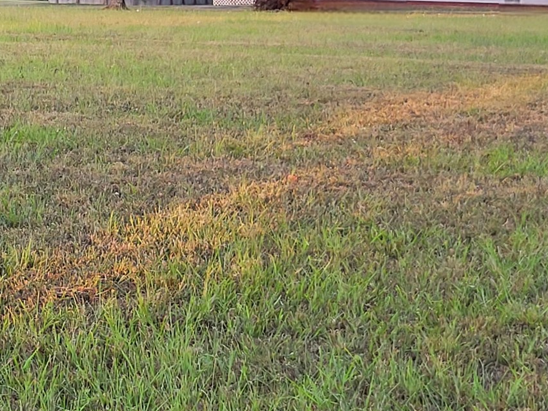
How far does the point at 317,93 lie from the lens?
333 inches

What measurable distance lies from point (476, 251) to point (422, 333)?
98 cm

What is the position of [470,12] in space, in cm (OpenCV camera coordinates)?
(537, -530, 2808)

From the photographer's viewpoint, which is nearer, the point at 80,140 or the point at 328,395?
the point at 328,395

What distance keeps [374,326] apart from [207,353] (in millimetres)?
546

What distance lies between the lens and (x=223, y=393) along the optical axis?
103 inches

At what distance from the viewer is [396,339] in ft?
9.96

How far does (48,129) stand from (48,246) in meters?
2.50

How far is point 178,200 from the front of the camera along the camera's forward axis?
4.64 m

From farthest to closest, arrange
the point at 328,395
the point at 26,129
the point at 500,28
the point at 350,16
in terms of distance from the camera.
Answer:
the point at 350,16
the point at 500,28
the point at 26,129
the point at 328,395

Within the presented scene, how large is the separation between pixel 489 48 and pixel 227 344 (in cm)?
1145

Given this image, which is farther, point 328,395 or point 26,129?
point 26,129

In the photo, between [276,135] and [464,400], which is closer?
[464,400]

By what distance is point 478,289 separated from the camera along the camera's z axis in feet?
11.4

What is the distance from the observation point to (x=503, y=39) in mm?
15452

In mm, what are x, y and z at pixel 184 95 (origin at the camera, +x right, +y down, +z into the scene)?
(-711, -875, 8088)

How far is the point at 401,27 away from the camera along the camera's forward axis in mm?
18730

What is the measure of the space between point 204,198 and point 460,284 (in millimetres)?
1544

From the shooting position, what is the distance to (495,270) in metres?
3.69

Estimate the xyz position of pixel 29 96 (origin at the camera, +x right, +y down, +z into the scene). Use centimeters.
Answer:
(-185, -83, 769)

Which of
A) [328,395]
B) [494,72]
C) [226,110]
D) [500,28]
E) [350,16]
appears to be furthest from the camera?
[350,16]

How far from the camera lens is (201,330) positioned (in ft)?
10.1

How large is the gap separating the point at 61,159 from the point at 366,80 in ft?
15.2
